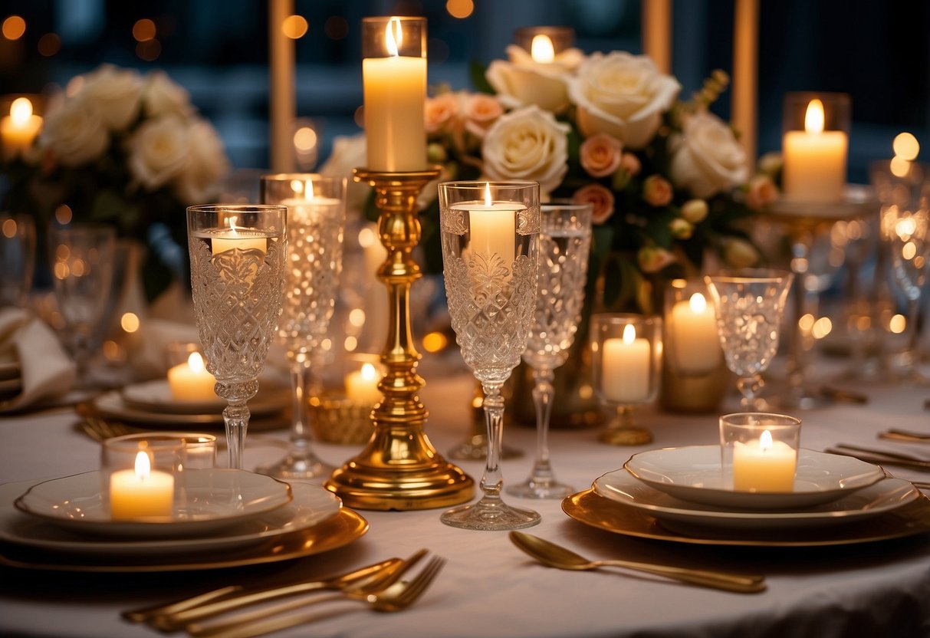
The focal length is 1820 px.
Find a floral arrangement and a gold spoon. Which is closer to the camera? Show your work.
Floral arrangement: pixel (609, 160), depth ~ 154.3 cm
Gold spoon: pixel (666, 571), depth ~ 111.3 cm
Comparison: 111.3 < 154.3
Closer to the camera: gold spoon
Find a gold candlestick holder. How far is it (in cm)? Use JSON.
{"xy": [400, 385], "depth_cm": 135.3}
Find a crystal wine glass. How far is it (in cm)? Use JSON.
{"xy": [489, 310], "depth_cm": 124.3}
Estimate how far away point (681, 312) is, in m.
1.593
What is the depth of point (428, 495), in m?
1.305
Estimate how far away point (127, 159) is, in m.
1.894
